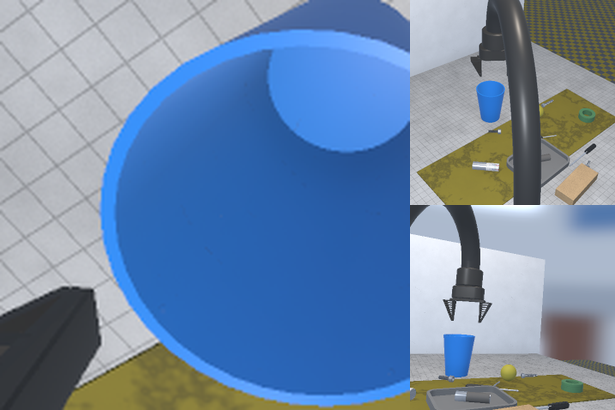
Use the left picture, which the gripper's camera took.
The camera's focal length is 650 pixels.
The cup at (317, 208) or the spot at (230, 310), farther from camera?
cup at (317, 208)

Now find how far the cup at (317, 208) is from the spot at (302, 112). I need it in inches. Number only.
1.7

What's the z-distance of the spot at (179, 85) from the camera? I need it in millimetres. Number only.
123

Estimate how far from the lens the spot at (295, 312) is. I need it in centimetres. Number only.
17.1

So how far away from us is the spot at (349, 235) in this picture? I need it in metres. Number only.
0.193

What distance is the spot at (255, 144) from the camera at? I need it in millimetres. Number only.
211

